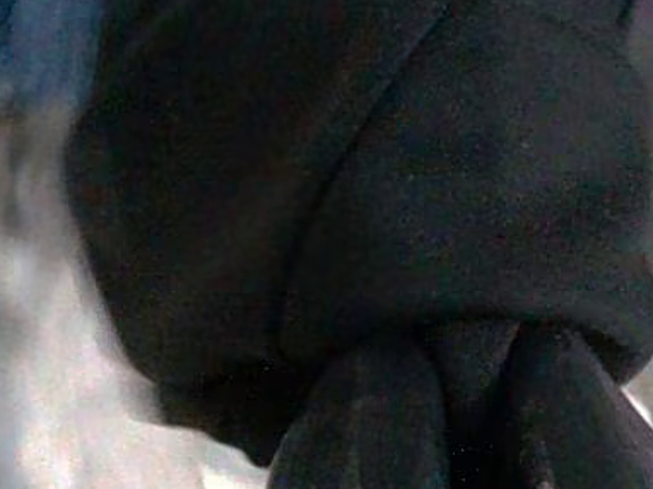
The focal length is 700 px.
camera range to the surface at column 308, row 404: 3 inches.
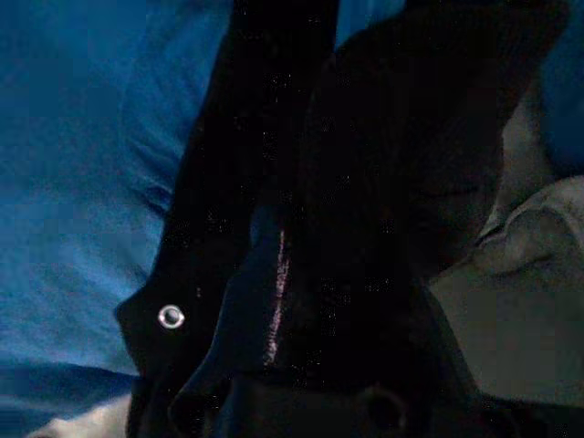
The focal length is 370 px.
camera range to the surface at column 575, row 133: 14 inches.
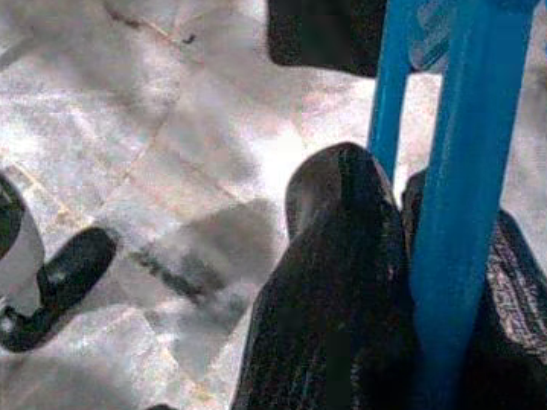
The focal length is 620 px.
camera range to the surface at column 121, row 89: 35 inches.
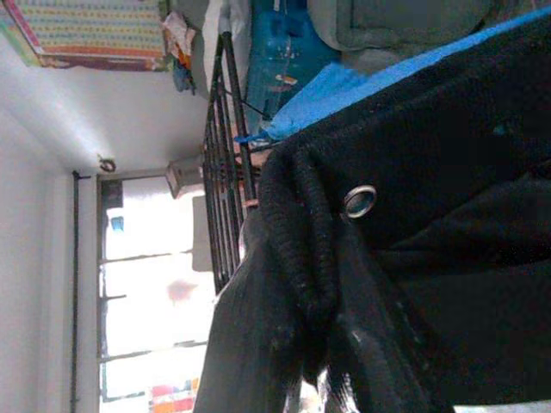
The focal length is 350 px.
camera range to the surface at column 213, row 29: 42 inches.
